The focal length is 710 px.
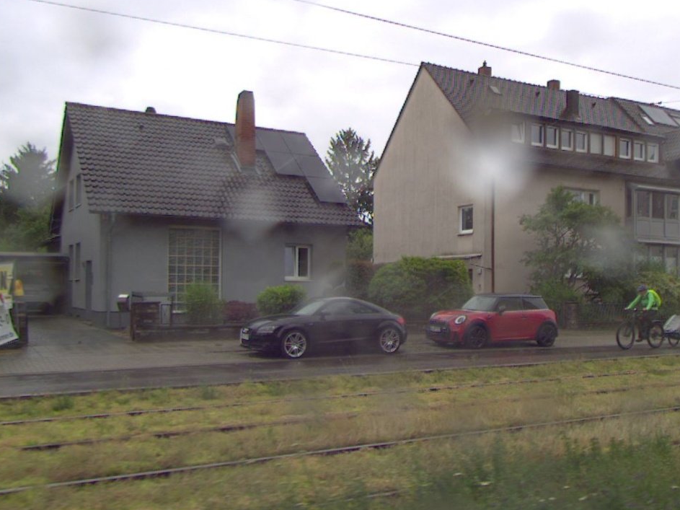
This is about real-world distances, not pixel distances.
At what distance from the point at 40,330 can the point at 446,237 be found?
61.3 feet

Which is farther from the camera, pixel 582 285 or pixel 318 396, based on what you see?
pixel 582 285

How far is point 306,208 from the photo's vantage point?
85.9 feet

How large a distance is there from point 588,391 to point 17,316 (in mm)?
13523

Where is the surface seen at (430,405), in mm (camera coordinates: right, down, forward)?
(1116, 1771, 8589)

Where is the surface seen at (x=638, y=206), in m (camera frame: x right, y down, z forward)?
(16.25, -2.51, 38.12)

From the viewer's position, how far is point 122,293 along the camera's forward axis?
70.3ft

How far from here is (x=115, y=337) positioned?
17997mm

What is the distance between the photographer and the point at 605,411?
8305 mm

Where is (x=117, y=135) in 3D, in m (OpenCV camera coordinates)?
(-7.96, -4.11, 26.02)

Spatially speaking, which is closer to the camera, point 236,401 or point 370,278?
point 236,401

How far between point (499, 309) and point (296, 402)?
1102 centimetres

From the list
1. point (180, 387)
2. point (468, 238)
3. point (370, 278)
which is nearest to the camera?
point (180, 387)

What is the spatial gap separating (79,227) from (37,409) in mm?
18448

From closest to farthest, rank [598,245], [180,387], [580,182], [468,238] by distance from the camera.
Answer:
[180,387] → [598,245] → [468,238] → [580,182]

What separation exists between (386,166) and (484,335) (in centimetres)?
2001

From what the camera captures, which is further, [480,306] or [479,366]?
[480,306]

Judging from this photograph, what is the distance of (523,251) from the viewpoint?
3150cm

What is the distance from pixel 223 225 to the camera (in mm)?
24971

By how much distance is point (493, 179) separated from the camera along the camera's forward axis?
30.8 meters

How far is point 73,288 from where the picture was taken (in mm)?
27179

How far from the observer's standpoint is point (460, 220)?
1270 inches

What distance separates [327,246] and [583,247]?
36.0 feet
